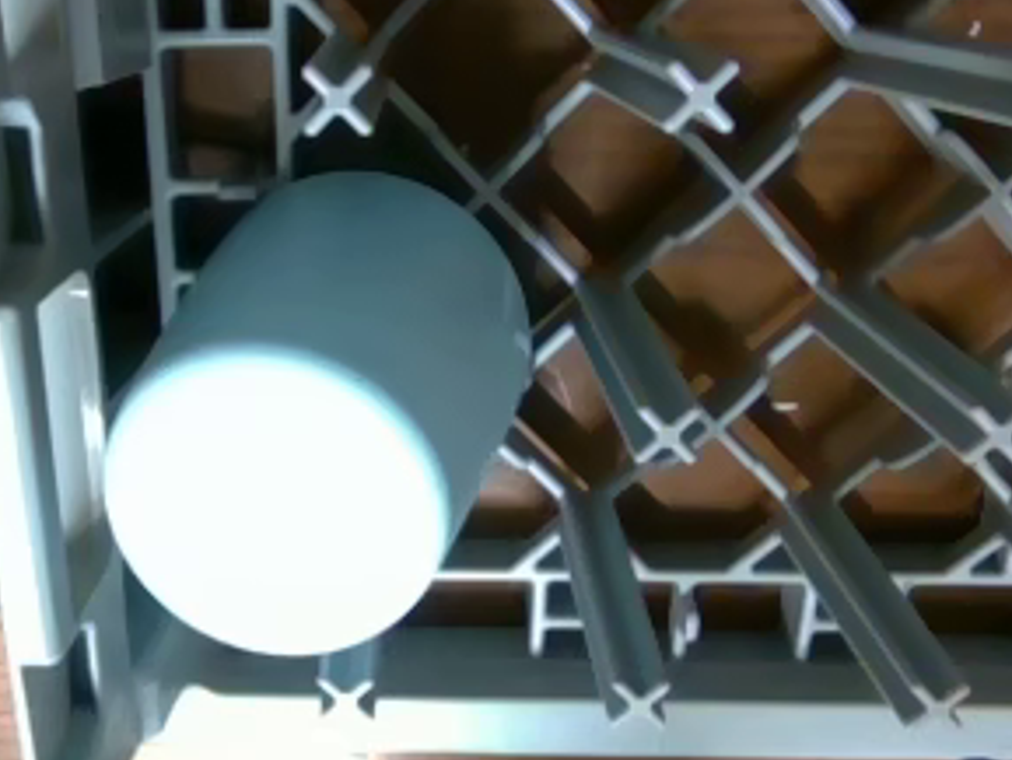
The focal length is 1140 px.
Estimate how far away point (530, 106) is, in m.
0.251
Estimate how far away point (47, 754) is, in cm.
21.0
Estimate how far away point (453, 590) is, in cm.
29.8
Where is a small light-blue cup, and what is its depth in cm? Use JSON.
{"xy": [295, 432], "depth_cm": 17.2}
